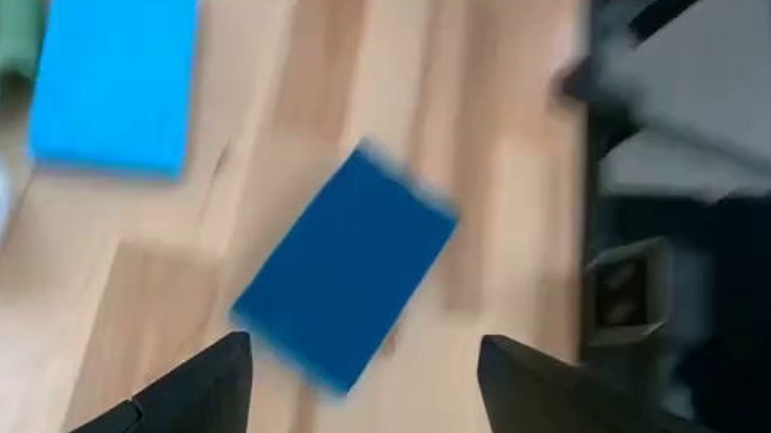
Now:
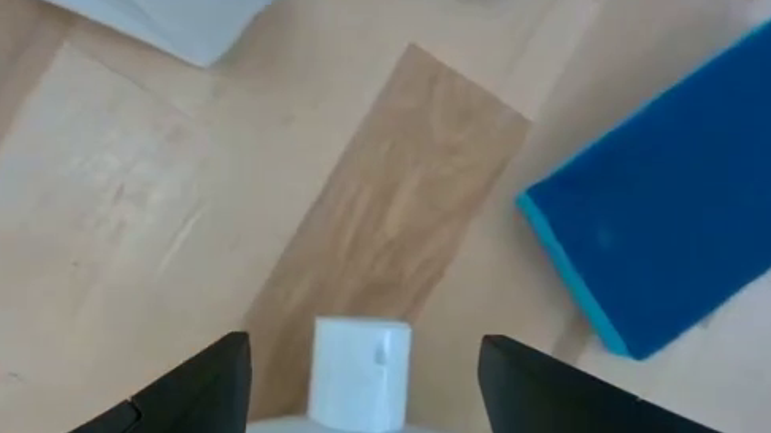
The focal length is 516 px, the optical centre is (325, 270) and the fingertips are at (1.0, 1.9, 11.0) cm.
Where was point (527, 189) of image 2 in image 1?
[232, 305]
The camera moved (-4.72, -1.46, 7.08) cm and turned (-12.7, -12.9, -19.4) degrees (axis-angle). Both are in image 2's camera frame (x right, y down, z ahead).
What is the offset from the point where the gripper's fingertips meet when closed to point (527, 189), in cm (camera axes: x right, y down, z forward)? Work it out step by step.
Match in image 1: (232, 305)
Lens distortion: small
Corrected for the turn = (232, 305) rotated by (12.7, 12.9, 19.4) degrees = (360, 179)
Parallax in x = 360 - 527 = -167 px
Pixels from centre = 360 - 325 = 35 px
Depth = (focal length * move right - pixels from centre * move ahead) / parallax = (516 * (-4.72) - 35 * 7.08) / (-167) = (-2435.52 - 247.8) / (-167) = -2683.32 / (-167) = 16.1 cm
Right of the camera = (x - centre x) * depth / focal length = (527 - 325) * 16.1 / 516 = 6.3 cm
Down from the camera = (y - centre y) * depth / focal length = (189 - 270) * 16.1 / 516 = -2.5 cm
Offset = (right, down, depth) - fingertips = (6.3, -2.5, 16.1) - (1.0, 1.9, 11.0) = (5.3, -4.4, 5.1) cm
Between the fingers? no
